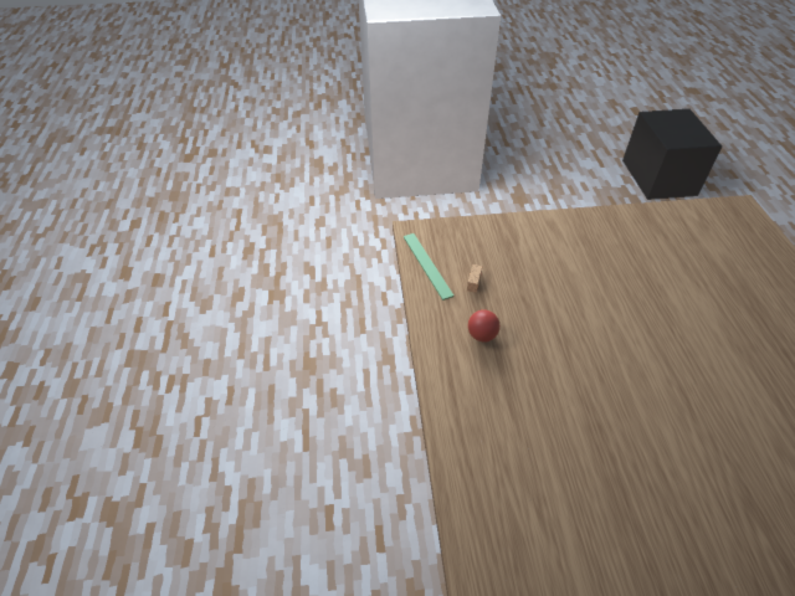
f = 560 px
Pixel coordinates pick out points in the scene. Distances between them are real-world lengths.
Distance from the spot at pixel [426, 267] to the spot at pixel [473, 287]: 13 centimetres
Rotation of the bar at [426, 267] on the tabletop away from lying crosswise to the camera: 68 deg
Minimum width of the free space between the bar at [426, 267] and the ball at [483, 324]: 9 centimetres
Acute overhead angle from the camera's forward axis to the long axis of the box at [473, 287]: 17 deg
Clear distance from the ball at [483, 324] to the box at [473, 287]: 9 centimetres
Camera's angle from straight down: 42 deg
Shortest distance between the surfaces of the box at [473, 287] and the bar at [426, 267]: 4 centimetres
